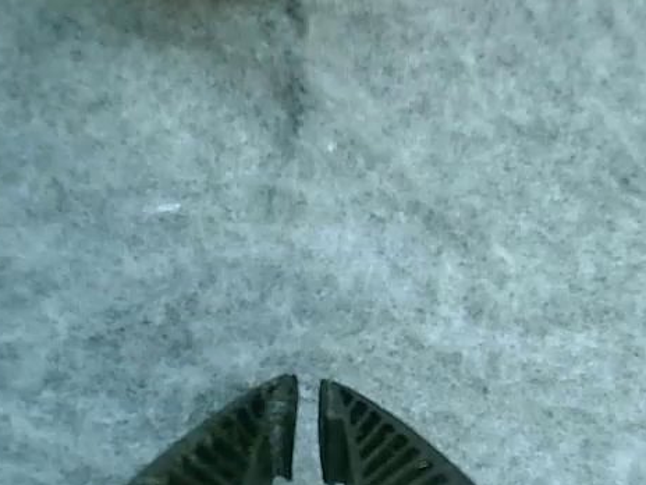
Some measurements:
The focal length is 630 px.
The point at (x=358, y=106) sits 14.3 centimetres from the camera.
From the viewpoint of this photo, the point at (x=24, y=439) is 12.7 centimetres away.
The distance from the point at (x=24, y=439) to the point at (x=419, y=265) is 8.8 centimetres.
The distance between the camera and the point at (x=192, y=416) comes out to 12.9 centimetres.
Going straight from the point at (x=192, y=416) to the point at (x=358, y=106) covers 7.6 centimetres.
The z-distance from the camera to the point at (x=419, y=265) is 13.7 centimetres.
